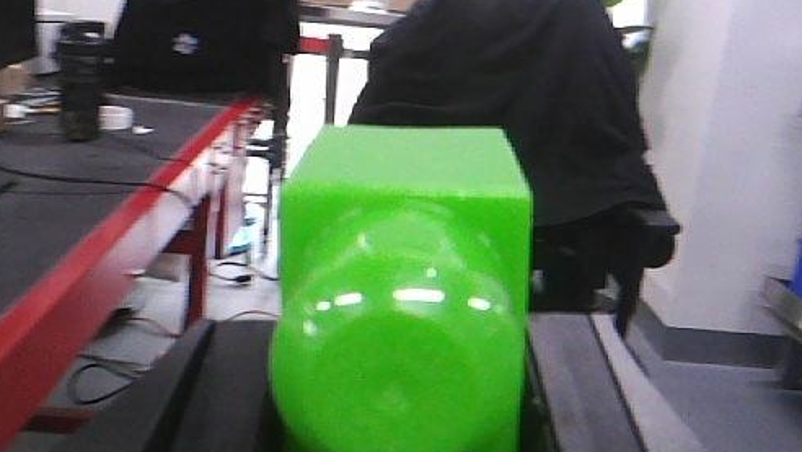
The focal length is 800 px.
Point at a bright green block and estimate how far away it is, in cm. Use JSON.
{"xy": [400, 340], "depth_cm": 8.2}
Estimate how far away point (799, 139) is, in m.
2.232
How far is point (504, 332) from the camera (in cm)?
8.7
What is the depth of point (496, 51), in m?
1.713
